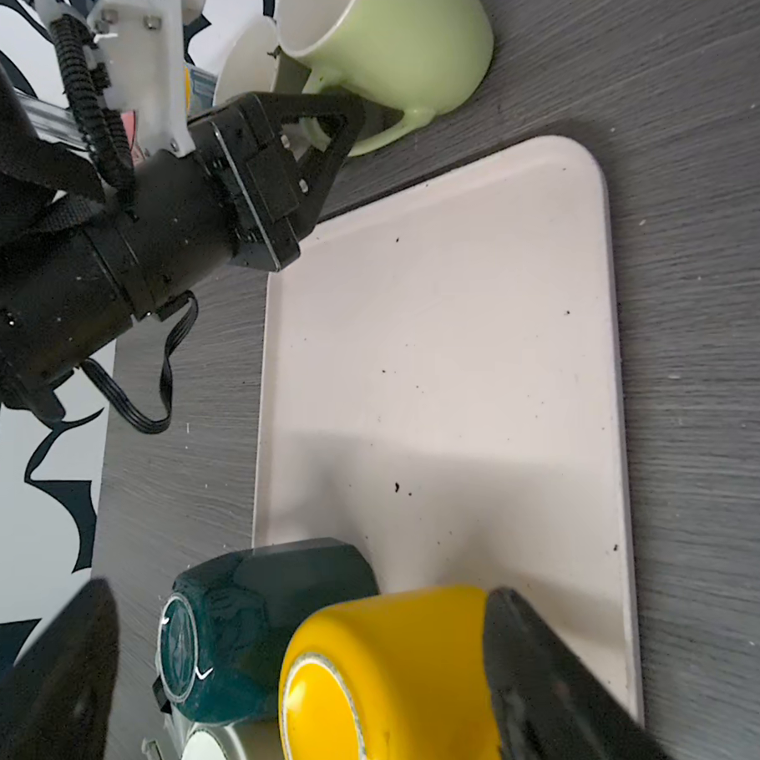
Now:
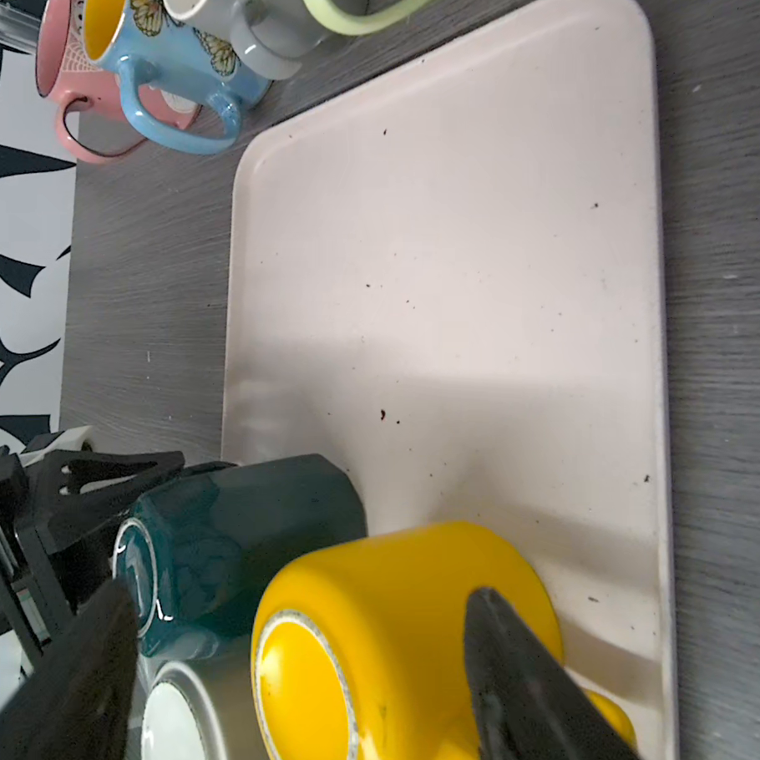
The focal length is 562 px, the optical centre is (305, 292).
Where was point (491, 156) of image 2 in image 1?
[484, 266]
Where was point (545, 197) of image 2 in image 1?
[528, 303]
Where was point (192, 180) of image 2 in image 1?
[231, 270]
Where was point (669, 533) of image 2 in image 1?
[633, 595]
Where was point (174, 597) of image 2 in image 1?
[213, 646]
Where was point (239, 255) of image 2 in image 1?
[272, 339]
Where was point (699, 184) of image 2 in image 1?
[647, 299]
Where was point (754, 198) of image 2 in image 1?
[689, 313]
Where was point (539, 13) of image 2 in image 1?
[519, 154]
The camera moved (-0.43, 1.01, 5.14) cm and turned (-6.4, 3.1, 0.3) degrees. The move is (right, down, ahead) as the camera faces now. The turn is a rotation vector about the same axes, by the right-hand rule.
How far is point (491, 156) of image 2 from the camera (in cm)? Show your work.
In image 1: (484, 266)
Lens distortion: small, but non-square pixels can throw off triangulation
Estimated depth ≈ 26.0 cm
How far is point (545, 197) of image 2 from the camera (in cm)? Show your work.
In image 1: (528, 303)
Lens distortion: small
Without the rotation = (528, 303) rotated by (6.4, -3.1, -0.3) degrees = (494, 239)
Shift in x = 494 - 545 = -51 px
Pixels from centre = 494 - 305 = 189 px
Depth = (focal length * move right - pixels from centre * move ahead) / shift = (562 * (-0.43) - 189 * 5.14) / (-51) = (-241.66 - 971.46) / (-51) = -1213.12 / (-51) = 23.8 cm
